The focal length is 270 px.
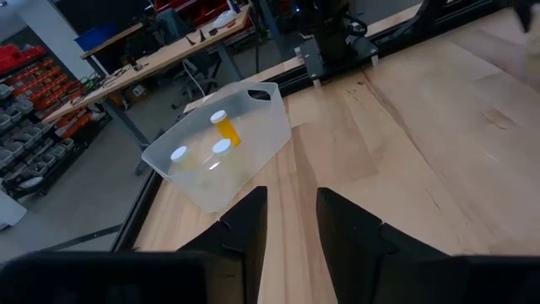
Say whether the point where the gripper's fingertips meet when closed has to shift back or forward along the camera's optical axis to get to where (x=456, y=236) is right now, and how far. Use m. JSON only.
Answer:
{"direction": "forward", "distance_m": 0.107}

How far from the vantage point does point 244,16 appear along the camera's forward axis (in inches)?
72.67

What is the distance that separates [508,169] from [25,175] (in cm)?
418.8

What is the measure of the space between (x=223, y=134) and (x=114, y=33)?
413.6 centimetres

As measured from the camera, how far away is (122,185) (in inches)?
98.45

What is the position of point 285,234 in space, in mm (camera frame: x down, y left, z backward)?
(84, -14, -287)

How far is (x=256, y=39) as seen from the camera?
11.286 ft

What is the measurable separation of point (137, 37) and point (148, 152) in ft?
9.698

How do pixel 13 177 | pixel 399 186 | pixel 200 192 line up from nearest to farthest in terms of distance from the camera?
pixel 399 186 < pixel 200 192 < pixel 13 177

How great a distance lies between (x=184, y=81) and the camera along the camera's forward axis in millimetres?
3478

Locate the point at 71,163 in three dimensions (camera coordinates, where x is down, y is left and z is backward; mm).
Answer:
(115, 2639, -3557)

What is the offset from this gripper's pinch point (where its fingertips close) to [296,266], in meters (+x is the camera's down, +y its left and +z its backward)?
(0.085, -0.013, -0.145)

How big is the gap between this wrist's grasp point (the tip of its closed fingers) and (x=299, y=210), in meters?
0.199

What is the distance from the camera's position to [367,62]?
486 mm

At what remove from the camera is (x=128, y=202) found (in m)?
2.231

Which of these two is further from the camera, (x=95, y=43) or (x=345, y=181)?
(x=95, y=43)

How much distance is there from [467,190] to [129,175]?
2.814 meters

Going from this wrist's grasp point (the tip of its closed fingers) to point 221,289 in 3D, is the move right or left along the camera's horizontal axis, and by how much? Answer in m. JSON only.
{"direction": "left", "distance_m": 0.018}

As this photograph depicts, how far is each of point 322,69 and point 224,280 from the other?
49.2 centimetres

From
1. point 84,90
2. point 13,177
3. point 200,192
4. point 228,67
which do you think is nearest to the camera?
point 200,192

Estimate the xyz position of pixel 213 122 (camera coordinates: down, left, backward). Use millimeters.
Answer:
(-48, 88, -413)

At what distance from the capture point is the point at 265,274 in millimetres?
261

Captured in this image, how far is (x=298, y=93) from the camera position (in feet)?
1.695

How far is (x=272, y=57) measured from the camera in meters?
3.034

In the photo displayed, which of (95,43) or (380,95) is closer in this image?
(380,95)

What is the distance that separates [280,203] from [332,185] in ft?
0.209
